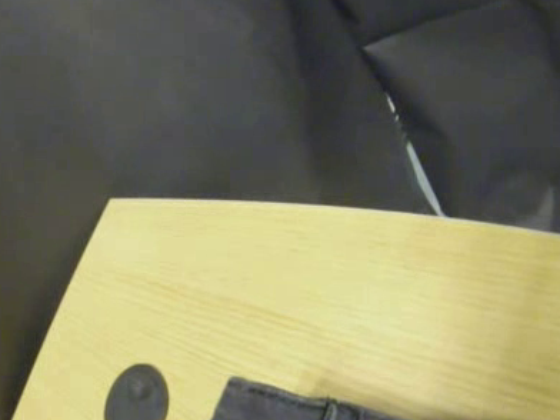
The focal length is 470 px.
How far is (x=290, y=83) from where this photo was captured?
45.4 centimetres

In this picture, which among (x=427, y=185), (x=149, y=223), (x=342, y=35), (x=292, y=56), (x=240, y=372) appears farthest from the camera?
(x=427, y=185)

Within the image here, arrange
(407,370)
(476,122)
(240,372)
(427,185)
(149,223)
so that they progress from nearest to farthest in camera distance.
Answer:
(407,370), (240,372), (149,223), (476,122), (427,185)

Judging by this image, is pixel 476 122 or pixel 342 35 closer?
pixel 342 35

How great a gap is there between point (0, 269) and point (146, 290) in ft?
0.38

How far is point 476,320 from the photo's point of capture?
15.1 cm

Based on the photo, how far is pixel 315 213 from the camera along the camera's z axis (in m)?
0.23

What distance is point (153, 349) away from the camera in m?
0.24

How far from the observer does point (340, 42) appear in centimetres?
55.7

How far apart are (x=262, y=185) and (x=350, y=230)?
24.5cm

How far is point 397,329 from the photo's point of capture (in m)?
0.17

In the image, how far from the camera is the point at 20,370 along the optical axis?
28.8cm

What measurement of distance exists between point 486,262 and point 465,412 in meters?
0.06

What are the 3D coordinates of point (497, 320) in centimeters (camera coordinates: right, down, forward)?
(7.8, 3.7, 14.6)

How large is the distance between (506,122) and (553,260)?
61.7cm

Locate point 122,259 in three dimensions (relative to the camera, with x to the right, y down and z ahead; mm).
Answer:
(-108, 37, 303)

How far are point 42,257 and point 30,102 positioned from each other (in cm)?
13.7

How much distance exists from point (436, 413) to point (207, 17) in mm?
391

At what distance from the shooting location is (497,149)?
713 millimetres

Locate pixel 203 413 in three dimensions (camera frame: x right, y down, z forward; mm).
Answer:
(-33, 107, 192)

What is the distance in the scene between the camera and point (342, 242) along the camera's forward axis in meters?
0.21

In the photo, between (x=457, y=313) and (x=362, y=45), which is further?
(x=362, y=45)

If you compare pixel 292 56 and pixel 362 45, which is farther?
pixel 362 45
